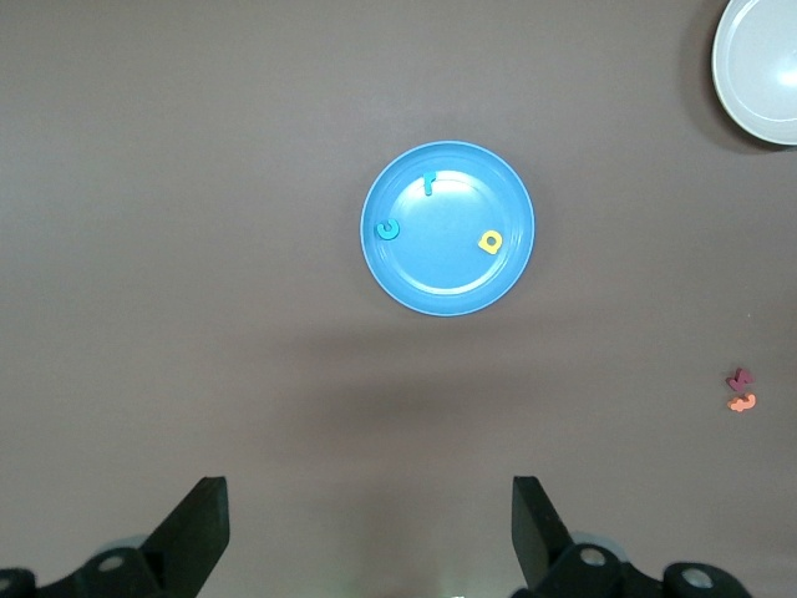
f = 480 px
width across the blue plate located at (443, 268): 20cm
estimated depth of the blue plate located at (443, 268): 58cm
